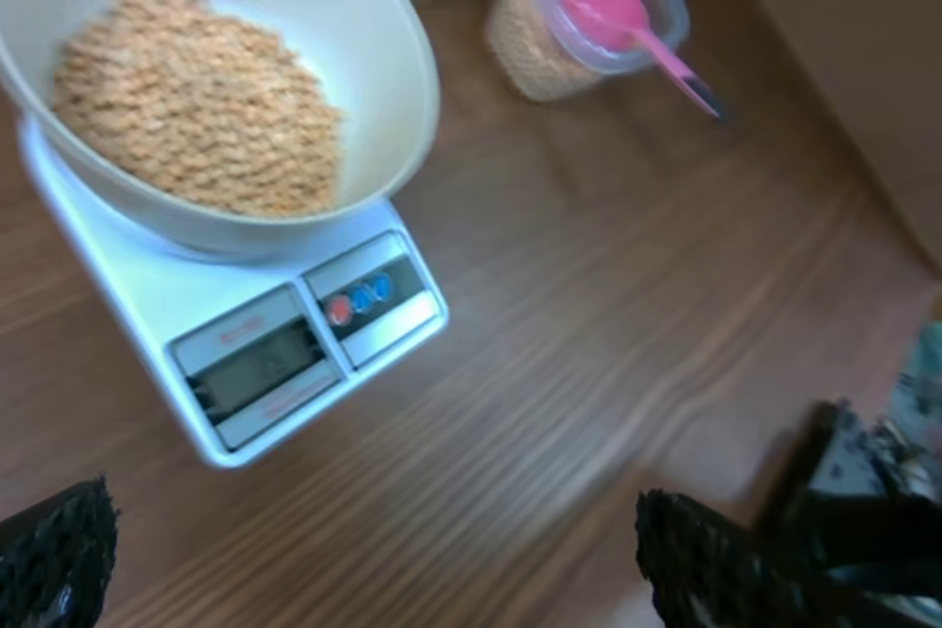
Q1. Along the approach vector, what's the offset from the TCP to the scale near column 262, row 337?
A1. 0.161 meters.

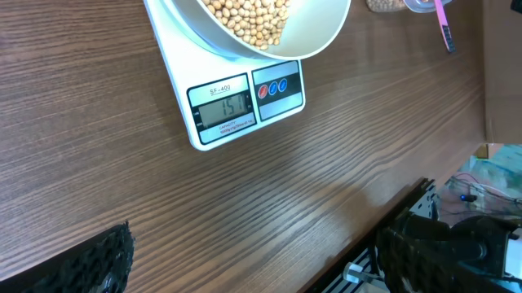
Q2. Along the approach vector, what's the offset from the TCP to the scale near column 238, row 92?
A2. 0.192 meters.

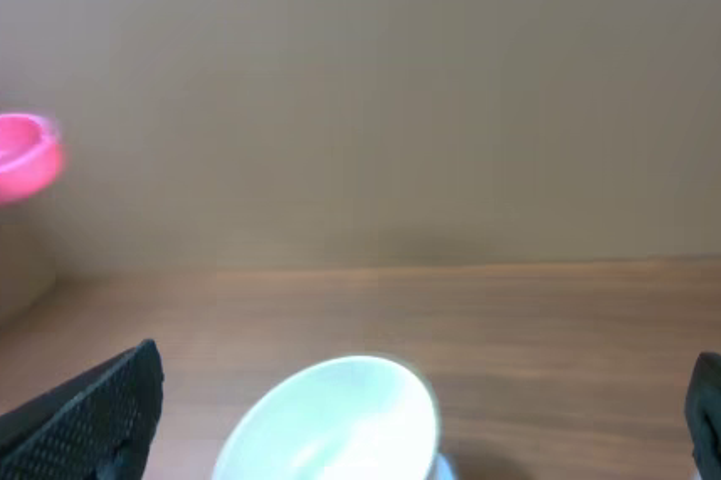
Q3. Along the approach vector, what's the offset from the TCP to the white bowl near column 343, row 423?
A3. 0.261 meters.

